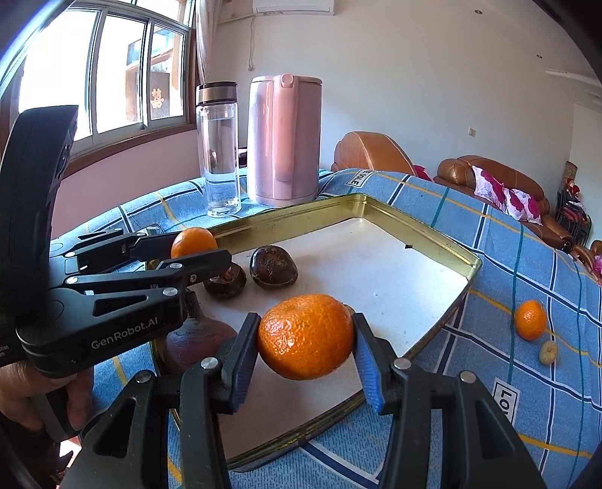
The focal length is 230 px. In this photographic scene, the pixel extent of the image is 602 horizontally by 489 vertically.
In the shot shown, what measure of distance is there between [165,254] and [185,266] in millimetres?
49

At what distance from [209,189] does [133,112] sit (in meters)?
1.552

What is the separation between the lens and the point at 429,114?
1.856m

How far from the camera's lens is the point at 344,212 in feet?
1.033

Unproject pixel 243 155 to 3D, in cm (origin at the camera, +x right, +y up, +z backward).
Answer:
(-50.5, 87.7, -176.6)

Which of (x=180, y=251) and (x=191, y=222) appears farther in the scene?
(x=191, y=222)

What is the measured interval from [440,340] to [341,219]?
20.7cm

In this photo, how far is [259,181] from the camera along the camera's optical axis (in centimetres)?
37.5

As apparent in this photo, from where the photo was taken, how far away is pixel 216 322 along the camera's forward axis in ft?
0.429

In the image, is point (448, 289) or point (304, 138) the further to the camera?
point (304, 138)

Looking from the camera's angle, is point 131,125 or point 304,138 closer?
point 304,138

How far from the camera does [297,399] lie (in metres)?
0.130

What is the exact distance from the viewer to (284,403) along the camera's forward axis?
0.127m

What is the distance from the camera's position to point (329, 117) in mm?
2022

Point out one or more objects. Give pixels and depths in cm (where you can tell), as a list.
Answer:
- bumpy mandarin (306, 342): 9.0 cm
- pale little fruit (547, 352)
- reddish fruit (199, 338): 11.3 cm

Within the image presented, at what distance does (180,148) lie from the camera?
4.797 ft

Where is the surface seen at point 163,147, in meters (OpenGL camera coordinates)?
(-0.997, 0.792, -1.274)

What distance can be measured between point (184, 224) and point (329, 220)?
22.4cm
